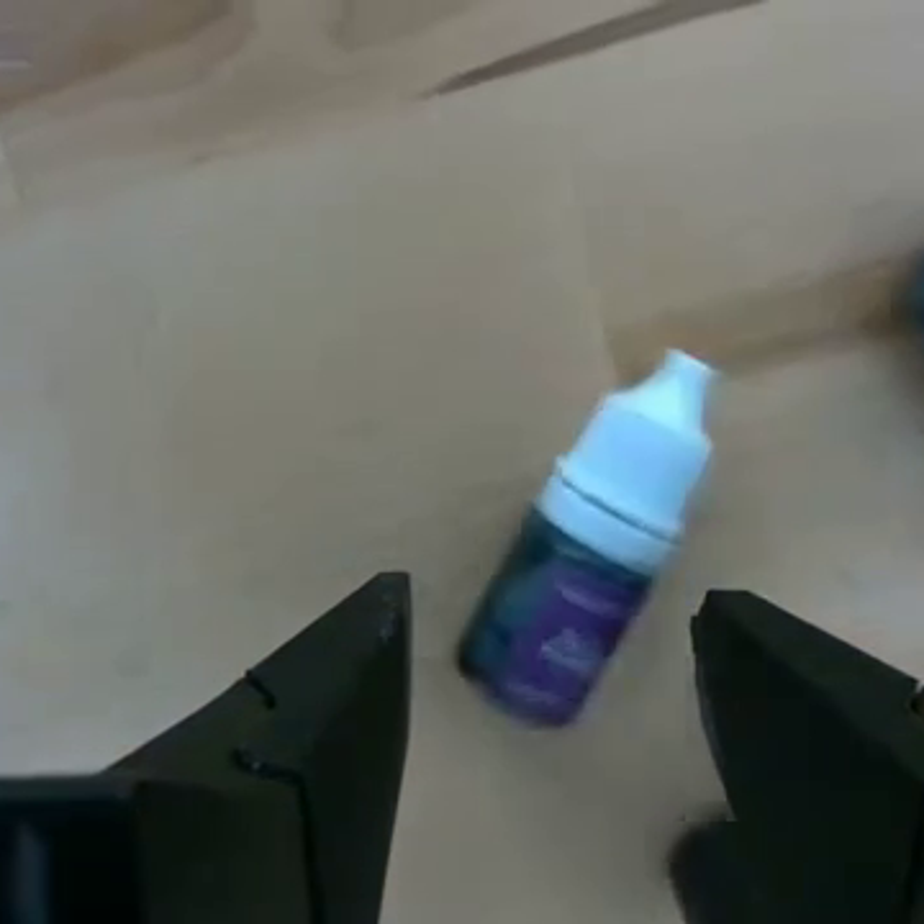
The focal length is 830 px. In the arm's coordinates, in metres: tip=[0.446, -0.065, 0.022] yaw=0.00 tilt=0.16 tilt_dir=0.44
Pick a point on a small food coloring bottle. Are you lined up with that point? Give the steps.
Small food coloring bottle: pixel (563, 596)
Where the gripper would land: (564, 614)
Gap right in the image ≈ -0.002 m
Gap up in the image ≈ 0.006 m
Image right, in the arm's axes = (cos(yaw), sin(yaw)) = (cos(0.00), sin(0.00)) = (1.000, 0.000)
Image up, in the arm's axes = (-sin(yaw), cos(yaw)) = (0.000, 1.000)
Move = gap right × image right + gap up × image up = -0.002 × (1.000, 0.000) + 0.006 × (0.000, 1.000) = (-0.002, 0.006) m
Target = tip + move = (0.446, -0.065) + (-0.002, 0.006) = (0.444, -0.059) m
Distance to move = √((-0.002)² + 0.006²) = 0.006 m
Lined up (within 0.02 m)? 0.006 < 0.02, so yes
